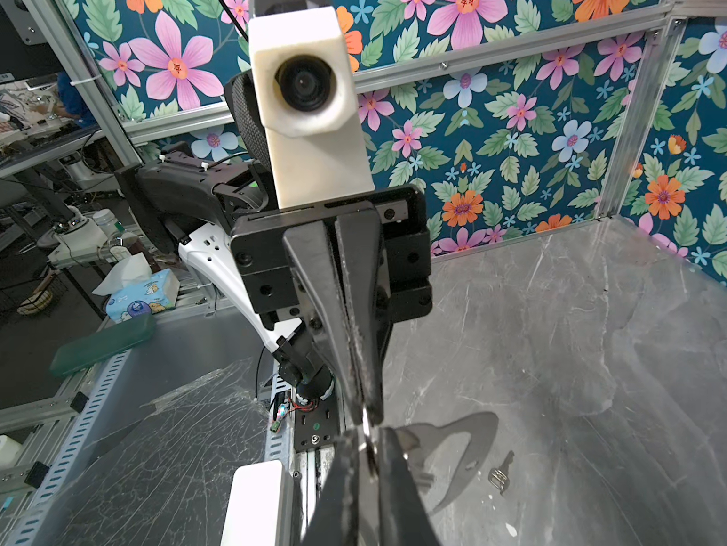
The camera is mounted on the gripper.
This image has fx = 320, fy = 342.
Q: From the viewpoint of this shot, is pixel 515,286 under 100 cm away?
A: Yes.
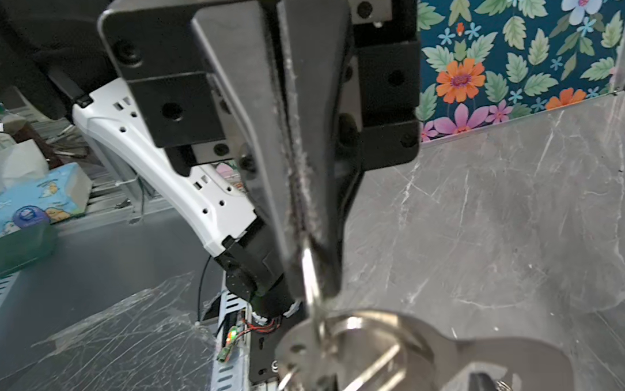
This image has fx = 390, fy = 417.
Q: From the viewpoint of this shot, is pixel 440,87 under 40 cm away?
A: No.
